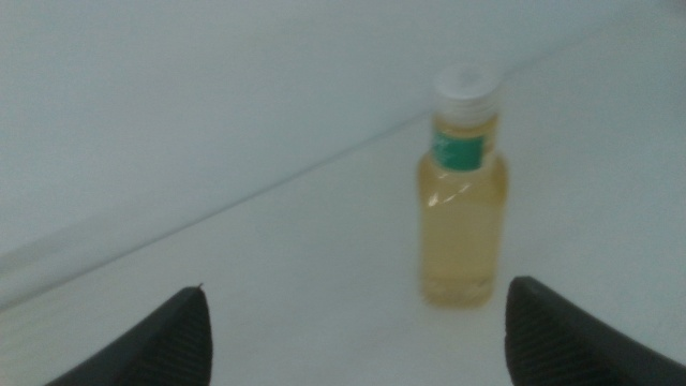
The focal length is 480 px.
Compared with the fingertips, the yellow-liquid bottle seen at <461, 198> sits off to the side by 75 mm to the right.
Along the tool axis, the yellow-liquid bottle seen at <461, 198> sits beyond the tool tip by 201 mm.
